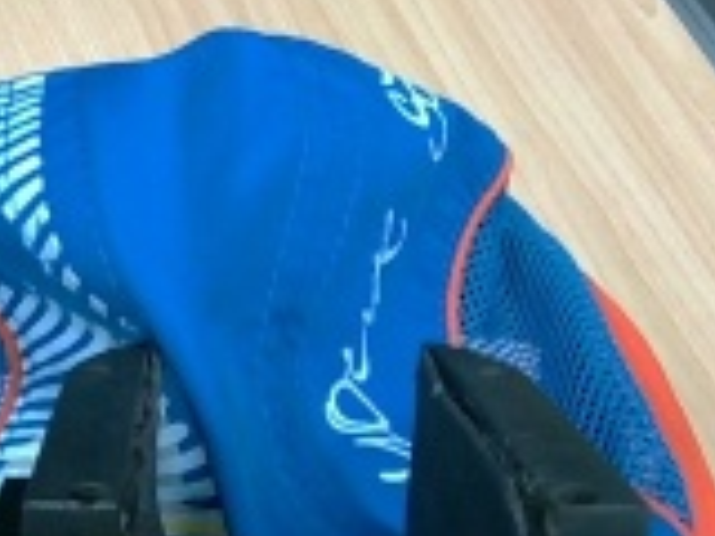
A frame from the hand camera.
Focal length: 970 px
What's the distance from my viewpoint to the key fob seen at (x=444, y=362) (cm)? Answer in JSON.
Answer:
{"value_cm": null}
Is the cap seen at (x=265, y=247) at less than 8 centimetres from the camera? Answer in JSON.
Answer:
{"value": false}
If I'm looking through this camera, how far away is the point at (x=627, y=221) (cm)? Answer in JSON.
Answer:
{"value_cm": 47.1}
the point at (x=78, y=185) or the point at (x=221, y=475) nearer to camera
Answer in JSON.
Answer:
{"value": "point at (x=221, y=475)"}
